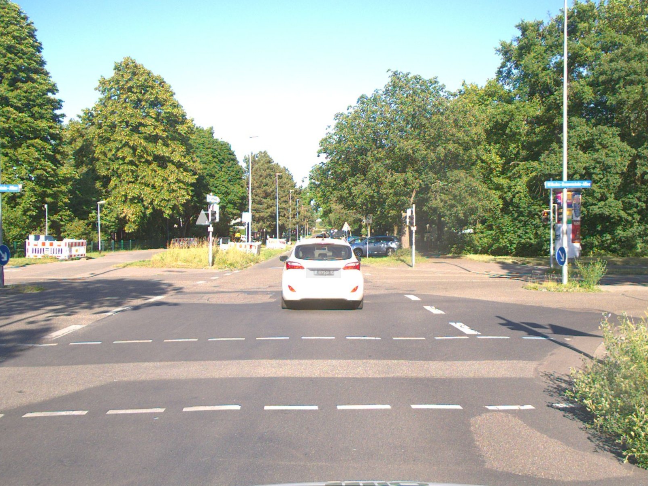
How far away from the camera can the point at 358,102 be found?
43.7 m

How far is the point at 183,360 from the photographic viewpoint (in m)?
8.32

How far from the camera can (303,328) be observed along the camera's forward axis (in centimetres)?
1128

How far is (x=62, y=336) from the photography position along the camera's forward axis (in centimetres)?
1065

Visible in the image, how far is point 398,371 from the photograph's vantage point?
7.68 m

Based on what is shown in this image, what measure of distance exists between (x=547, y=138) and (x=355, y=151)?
58.8 feet

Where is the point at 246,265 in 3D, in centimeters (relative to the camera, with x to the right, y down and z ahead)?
(-437, 123, 3713)

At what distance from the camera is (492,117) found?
44976mm

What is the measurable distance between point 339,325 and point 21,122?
41.4 m

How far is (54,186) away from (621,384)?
164ft

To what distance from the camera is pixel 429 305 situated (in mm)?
15089

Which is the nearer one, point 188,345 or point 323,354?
point 323,354

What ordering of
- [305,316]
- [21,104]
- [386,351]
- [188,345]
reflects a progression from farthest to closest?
[21,104], [305,316], [188,345], [386,351]

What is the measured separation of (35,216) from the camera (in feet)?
161

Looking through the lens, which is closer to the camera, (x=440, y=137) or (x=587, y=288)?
(x=587, y=288)

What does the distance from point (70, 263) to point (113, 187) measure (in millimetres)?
27216

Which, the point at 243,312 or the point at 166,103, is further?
the point at 166,103

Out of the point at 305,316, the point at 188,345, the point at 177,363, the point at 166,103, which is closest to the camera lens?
the point at 177,363

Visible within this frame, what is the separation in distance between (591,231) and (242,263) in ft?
73.8

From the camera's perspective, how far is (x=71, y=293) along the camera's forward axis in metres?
18.6

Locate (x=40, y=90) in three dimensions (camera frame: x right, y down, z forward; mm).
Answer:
(-20119, -10326, 46928)

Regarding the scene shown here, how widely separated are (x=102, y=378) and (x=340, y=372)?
2698 millimetres

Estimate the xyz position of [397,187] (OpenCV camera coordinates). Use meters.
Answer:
(4.33, -3.13, 38.49)
